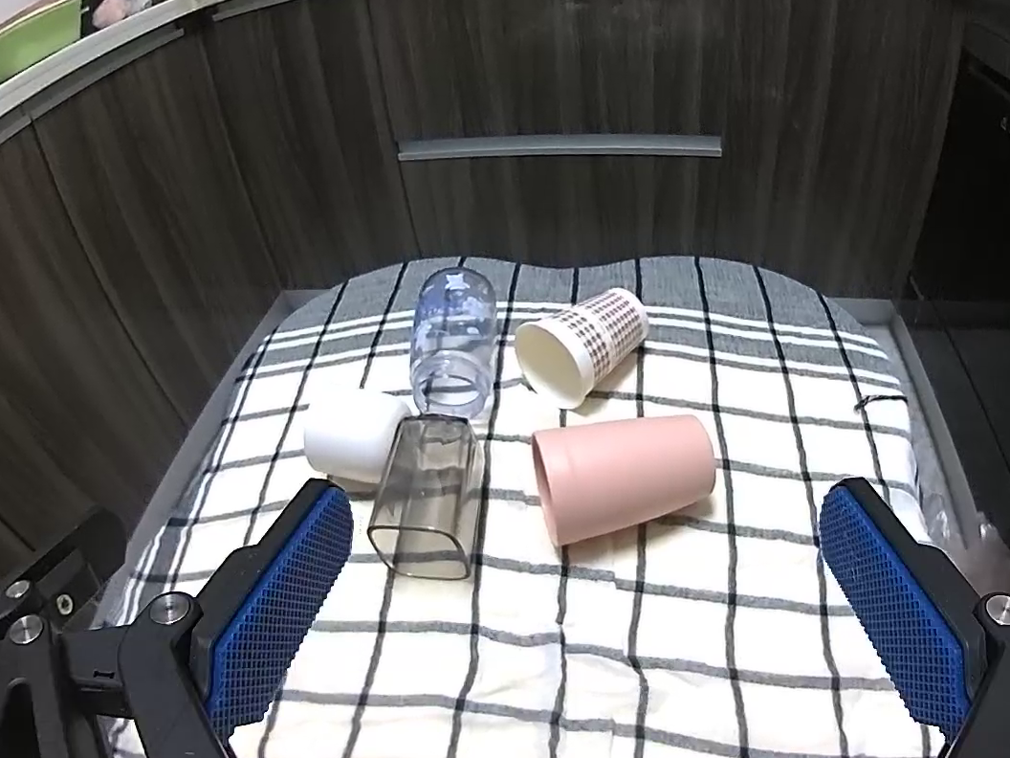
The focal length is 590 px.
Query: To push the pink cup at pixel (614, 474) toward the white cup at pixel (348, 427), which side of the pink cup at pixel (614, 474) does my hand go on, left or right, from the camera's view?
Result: right
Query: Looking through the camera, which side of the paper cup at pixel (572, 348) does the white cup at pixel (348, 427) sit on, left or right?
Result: left
